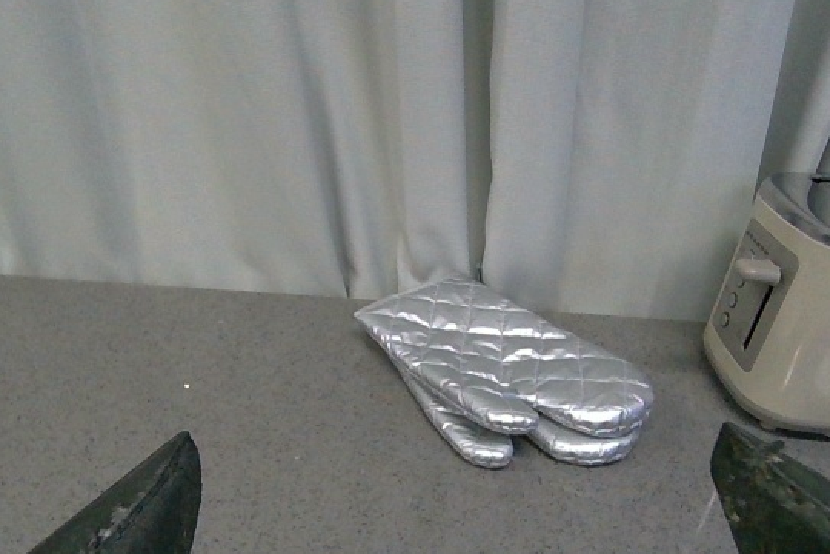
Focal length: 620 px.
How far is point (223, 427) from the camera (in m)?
0.522
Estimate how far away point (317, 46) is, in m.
0.568
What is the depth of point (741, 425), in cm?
54.7
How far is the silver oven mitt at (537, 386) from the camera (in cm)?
58.7
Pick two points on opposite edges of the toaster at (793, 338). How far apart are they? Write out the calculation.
Real size ≈ 22.0 cm
Edge pixels: (793, 174), (793, 428)
Size in the image = 428 − 174 = 254 px
